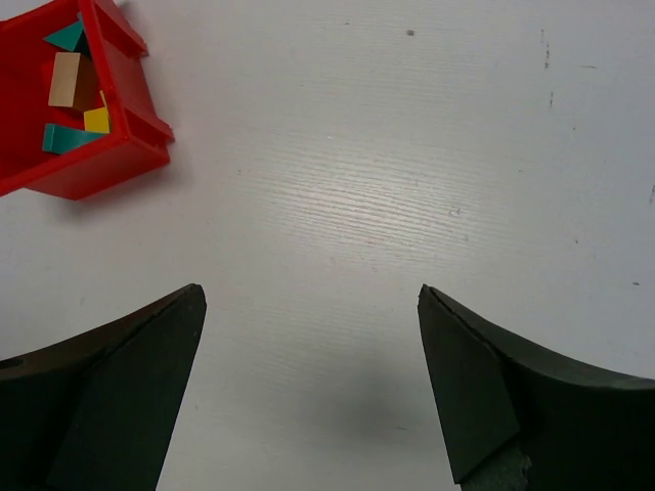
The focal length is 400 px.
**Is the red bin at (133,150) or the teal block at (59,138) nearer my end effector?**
red bin

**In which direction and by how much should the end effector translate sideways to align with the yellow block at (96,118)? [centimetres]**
20 to the left

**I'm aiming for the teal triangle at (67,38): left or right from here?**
left

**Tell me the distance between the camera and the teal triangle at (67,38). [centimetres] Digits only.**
35

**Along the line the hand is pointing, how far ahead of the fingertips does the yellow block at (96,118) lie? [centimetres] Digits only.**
24

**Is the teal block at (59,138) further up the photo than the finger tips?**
yes

